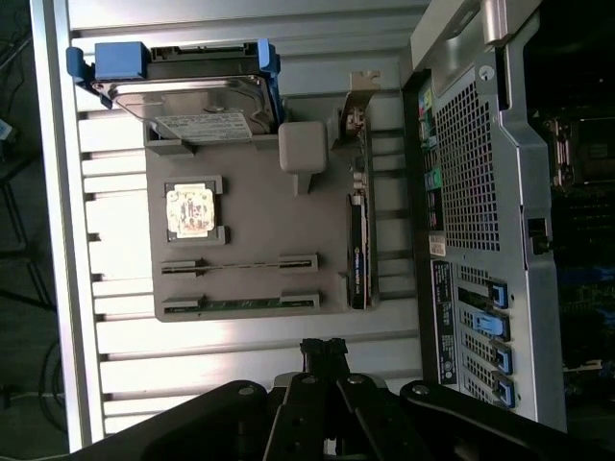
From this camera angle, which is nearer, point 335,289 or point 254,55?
point 254,55

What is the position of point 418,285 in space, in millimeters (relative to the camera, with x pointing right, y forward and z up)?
(106, 358, -48)

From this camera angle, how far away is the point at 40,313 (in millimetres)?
1198

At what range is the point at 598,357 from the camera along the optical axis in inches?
13.83

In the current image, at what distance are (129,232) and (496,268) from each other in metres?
0.32

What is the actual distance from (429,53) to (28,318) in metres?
1.41

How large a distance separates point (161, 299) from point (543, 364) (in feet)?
1.02

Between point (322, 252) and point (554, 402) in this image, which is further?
point (322, 252)

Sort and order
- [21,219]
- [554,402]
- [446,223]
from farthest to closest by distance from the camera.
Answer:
[21,219], [446,223], [554,402]

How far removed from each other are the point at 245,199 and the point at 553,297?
25.7 centimetres

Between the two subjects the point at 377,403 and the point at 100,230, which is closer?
the point at 377,403

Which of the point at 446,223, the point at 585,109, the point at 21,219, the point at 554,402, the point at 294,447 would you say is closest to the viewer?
the point at 294,447

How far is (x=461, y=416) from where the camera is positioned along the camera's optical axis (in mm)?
89

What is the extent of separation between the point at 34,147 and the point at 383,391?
142.7cm

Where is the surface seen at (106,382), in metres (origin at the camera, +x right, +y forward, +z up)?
(-0.200, 0.374, -0.148)

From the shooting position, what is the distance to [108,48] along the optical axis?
0.21m

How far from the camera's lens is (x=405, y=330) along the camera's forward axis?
37.5cm

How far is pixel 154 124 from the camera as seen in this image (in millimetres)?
282

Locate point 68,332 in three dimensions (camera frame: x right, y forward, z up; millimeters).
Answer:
(-234, 369, -96)

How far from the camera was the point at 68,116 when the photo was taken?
369 millimetres

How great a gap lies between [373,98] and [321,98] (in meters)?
0.05

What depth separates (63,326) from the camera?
1.214 feet

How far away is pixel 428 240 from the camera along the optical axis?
35.5cm
